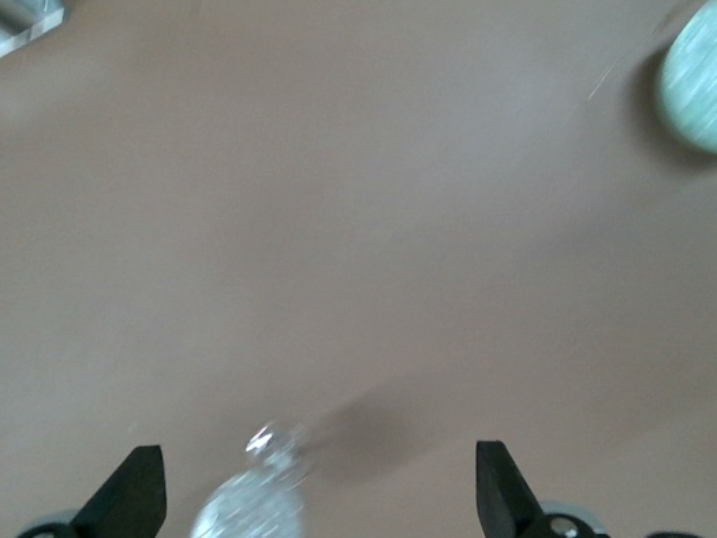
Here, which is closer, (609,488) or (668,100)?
(668,100)

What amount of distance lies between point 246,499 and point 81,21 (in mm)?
495

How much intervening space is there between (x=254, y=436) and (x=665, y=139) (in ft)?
1.691

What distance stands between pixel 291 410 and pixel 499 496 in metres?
0.444

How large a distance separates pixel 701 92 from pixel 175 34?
0.522m

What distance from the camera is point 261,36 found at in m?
0.535

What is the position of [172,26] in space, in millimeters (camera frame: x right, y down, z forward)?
(-191, -250, 536)

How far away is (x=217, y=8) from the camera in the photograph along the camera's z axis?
1.754ft

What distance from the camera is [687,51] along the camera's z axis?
0.489 metres

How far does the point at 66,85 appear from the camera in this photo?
539 mm

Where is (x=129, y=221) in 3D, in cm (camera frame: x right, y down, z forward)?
(-23.7, -4.9, 54.2)

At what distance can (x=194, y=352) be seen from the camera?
0.545 m

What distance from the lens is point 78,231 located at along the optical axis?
0.543m

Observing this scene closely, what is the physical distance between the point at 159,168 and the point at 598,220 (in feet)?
1.482

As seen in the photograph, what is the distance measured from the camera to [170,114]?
0.538 metres

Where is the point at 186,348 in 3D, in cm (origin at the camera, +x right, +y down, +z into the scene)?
(-17.7, 8.2, 54.5)

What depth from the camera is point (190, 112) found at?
0.538 meters

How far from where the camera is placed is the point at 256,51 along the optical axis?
21.08 inches

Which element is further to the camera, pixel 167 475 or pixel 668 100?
pixel 167 475

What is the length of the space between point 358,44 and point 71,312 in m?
0.405
